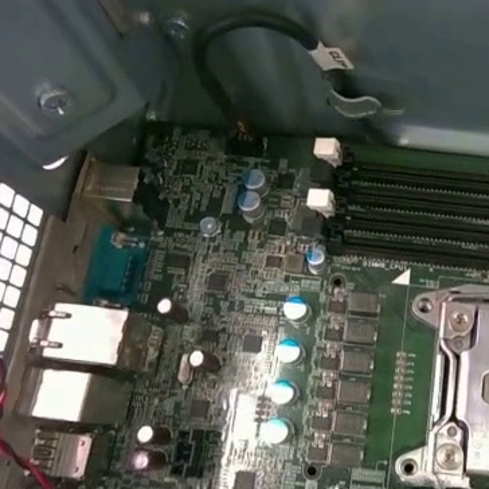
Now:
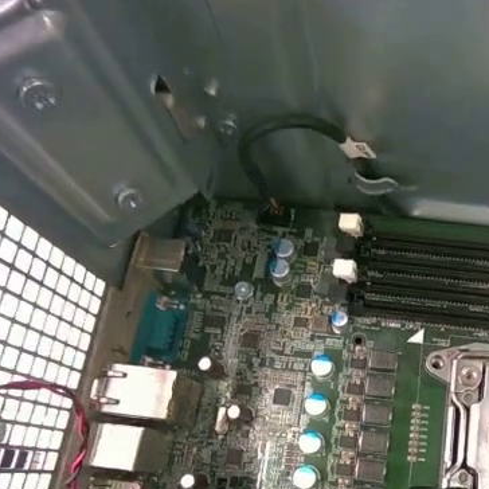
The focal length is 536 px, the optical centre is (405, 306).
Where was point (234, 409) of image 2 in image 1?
[196, 355]
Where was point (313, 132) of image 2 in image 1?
[278, 34]
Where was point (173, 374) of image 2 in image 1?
[124, 314]
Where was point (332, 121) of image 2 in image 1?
[300, 22]
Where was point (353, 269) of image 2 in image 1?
[330, 200]
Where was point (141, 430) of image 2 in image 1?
[89, 377]
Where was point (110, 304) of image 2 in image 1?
[51, 235]
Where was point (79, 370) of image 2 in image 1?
[13, 308]
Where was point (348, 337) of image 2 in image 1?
[326, 279]
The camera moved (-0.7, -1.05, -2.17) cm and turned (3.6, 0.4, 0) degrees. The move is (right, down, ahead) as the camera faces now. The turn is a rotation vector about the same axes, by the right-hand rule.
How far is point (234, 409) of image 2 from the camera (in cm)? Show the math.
In image 1: (196, 355)
Lens distortion: small
Without the rotation = (196, 355) rotated by (-3.6, -0.4, 0) degrees = (190, 389)
Shift in x = 190 − 234 = -44 px
Pixels from centre = 190 − 405 = -215 px
Depth = (focal length × move right − pixels from centre × move ahead) / shift = (536 × (-0.7) − (-215) × (-2.17)) / (-44) = (-375.2 − 466.55) / (-44) = -841.75 / (-44) = 19.1 cm
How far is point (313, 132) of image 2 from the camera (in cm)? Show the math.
In image 1: (278, 34)
Lens distortion: small
Without the rotation = (278, 34) rotated by (-3.6, -0.4, 0) degrees = (278, 75)
Shift in y = 75 − 132 = -57 px
Pixels from centre = 75 − 306 = -231 px
Depth = (focal length × move down − pixels from centre × move ahead) / shift = (536 × (-1.05) − (-231) × (-2.17)) / (-57) = (-562.8 − 501.27) / (-57) = -1064.07 / (-57) = 18.7 cm
